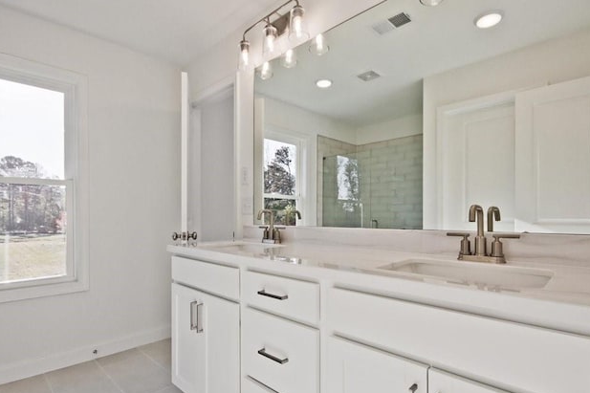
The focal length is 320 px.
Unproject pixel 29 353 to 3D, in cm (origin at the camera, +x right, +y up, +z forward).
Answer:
(-179, -105, 219)

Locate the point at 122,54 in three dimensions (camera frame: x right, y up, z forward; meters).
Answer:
(-1.43, 1.19, 2.71)

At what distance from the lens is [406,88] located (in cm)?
157

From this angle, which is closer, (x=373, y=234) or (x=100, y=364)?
(x=373, y=234)

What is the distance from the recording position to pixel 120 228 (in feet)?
8.73

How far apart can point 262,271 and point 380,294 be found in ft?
1.69

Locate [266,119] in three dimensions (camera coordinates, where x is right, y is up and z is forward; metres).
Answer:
(-0.20, 0.54, 2.26)

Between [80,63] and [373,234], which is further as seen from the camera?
[80,63]

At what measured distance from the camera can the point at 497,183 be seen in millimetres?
1266

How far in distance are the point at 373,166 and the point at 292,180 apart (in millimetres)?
602

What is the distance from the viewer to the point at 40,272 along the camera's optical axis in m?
2.31

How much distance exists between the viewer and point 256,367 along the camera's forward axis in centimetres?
129

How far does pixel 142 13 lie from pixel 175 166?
126 centimetres

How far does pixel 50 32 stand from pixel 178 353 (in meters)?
2.41

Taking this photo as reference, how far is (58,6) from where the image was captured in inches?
85.3

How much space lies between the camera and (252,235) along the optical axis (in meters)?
2.32

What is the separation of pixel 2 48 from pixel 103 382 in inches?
90.4

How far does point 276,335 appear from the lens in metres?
1.21

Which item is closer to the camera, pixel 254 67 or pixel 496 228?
pixel 496 228

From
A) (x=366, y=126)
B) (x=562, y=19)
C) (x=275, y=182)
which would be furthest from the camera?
(x=275, y=182)

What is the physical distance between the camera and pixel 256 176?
2316 mm

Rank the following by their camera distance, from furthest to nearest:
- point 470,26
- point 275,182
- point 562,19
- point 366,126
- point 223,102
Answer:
point 223,102
point 275,182
point 366,126
point 470,26
point 562,19

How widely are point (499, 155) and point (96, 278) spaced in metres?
2.77
